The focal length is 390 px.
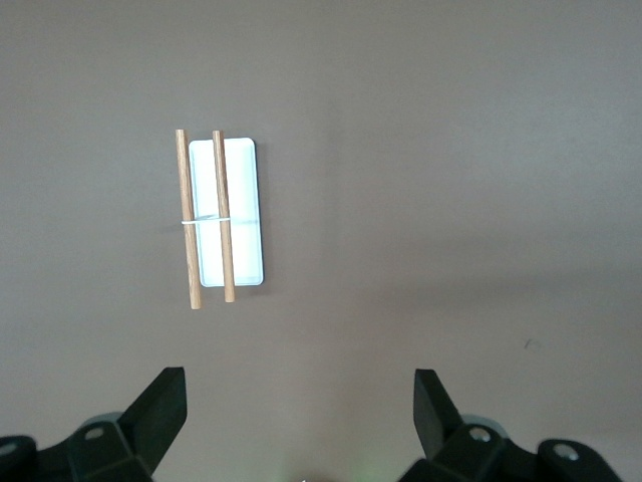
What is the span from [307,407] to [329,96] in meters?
0.531

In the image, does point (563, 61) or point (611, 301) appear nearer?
point (563, 61)

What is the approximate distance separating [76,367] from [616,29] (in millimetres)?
1058

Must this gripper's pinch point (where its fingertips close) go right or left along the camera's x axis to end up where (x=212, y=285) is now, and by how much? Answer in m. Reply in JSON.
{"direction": "left", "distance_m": 0.179}

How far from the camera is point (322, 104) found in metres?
0.626

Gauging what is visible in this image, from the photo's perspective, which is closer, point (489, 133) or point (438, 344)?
point (489, 133)

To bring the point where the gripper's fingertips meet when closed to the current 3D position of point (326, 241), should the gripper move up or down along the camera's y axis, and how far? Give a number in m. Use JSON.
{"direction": "up", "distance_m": 0.069}

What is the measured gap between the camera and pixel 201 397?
0.692 m

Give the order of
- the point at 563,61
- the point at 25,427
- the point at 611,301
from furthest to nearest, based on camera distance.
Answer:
the point at 25,427
the point at 611,301
the point at 563,61

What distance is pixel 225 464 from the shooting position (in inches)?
27.81

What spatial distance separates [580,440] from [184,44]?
954 millimetres

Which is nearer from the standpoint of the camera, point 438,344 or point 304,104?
point 304,104

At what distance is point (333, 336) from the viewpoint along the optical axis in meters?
0.672

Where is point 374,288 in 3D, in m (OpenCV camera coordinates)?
(0.086, 0.073, 0.660)

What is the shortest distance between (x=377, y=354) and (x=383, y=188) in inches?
11.25

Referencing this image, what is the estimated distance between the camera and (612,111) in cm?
61.6

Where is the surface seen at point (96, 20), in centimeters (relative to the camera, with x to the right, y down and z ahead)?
(-36.5, -36.0, 61.8)

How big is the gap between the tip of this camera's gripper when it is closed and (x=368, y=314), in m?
0.512

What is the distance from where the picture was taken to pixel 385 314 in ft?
2.181

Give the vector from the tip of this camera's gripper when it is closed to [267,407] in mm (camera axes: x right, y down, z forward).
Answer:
(-91, 226, 526)

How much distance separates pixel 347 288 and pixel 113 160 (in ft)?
1.466

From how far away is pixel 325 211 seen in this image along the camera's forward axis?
64.6cm

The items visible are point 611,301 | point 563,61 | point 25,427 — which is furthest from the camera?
point 25,427

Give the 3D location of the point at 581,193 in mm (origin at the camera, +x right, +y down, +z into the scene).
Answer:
(422, -85, 632)

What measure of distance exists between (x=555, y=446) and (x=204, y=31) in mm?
697

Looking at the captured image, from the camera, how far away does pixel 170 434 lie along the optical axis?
13.5 centimetres

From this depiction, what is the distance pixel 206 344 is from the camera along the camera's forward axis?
68.0 cm
